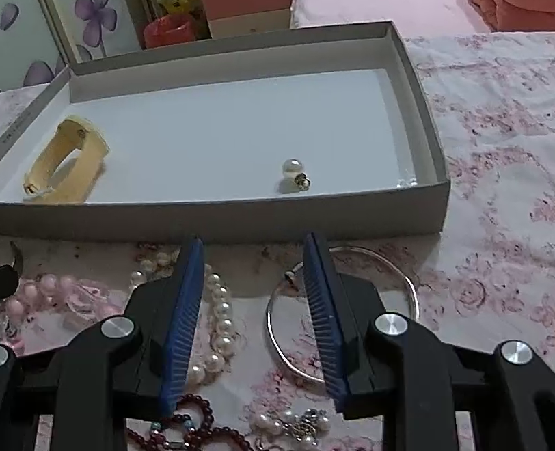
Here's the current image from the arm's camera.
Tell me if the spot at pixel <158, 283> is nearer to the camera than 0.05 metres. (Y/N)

N

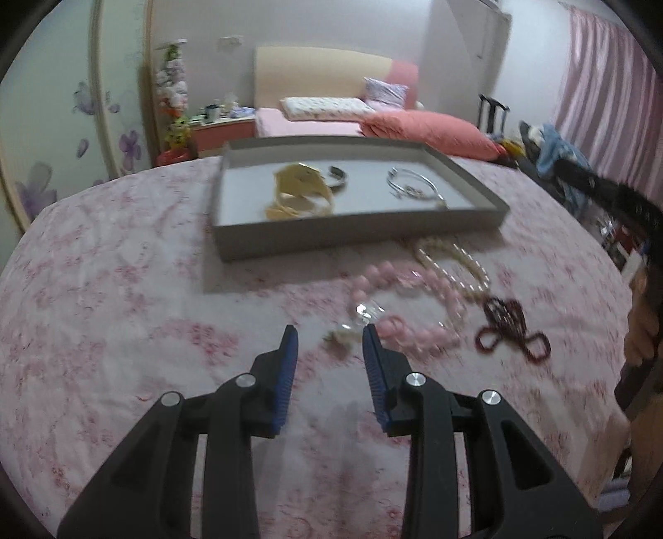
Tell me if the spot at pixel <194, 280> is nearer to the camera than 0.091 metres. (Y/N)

N

